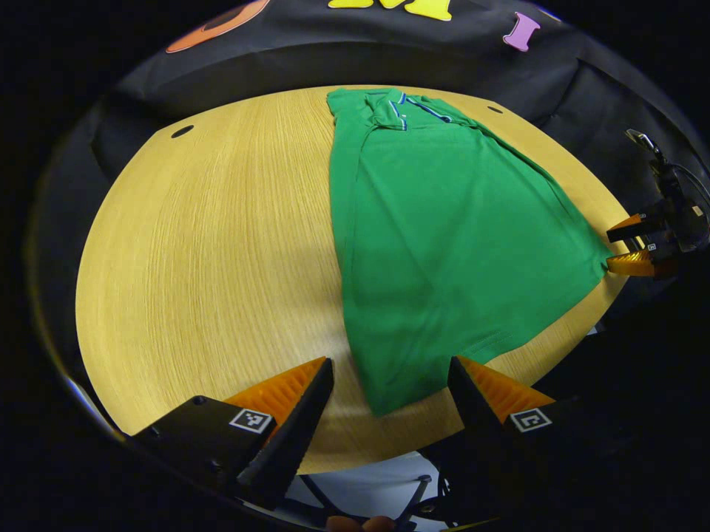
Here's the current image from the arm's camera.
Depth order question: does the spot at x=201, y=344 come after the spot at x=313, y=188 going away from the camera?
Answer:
no
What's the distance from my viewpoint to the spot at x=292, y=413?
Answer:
8.0 cm
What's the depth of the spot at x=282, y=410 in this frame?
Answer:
8.2 cm
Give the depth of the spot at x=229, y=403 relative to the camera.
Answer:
7.4 cm
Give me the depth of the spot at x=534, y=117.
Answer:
54.5 cm
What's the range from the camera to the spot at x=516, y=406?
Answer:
6.7 cm
